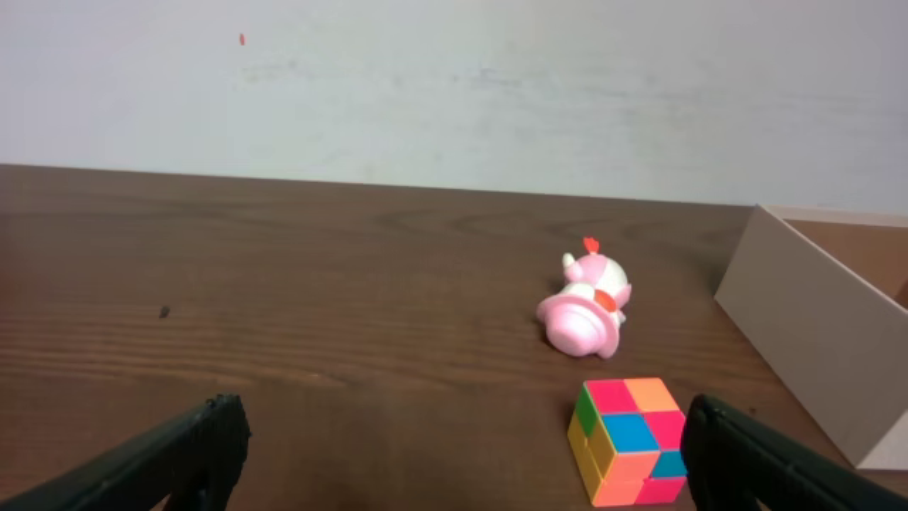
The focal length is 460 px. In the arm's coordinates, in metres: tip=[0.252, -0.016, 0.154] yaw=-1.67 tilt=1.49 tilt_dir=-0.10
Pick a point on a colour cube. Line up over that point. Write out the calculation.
Colour cube: at (626, 426)
Spot straight below the gripper: below the picture
Error right in the picture ≈ 0.103 m
Error up in the picture ≈ 0.101 m
Picture right, in the arm's axes = (cos(yaw), sin(yaw)) = (cos(-1.67), sin(-1.67)) = (-0.099, -0.995)
Picture up, in the arm's axes = (-sin(yaw), cos(yaw)) = (0.995, -0.099)
Move = error right × picture right + error up × picture up = 0.103 × (-0.099, -0.995) + 0.101 × (0.995, -0.099) = (0.090, -0.112) m
New position = tip + move = (0.252, -0.016) + (0.090, -0.112) = (0.342, -0.128) m
Length of the move = √(0.090² + (-0.112)²) = 0.144 m
Already lined up (within 0.02 m)? 0.144 ≥ 0.02, so no
